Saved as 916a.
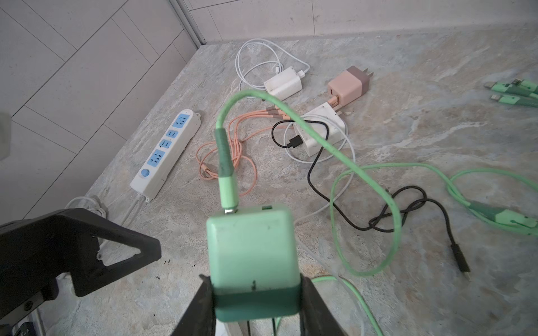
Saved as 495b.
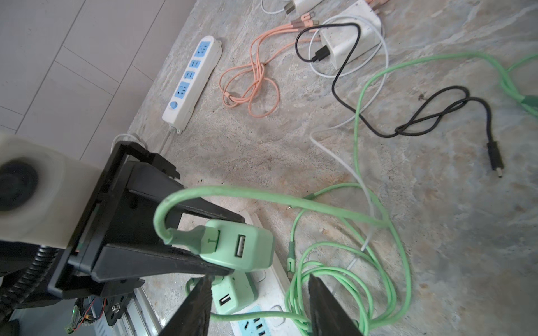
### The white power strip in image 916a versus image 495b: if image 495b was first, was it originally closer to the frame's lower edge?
No.

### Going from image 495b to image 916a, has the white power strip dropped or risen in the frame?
Dropped.

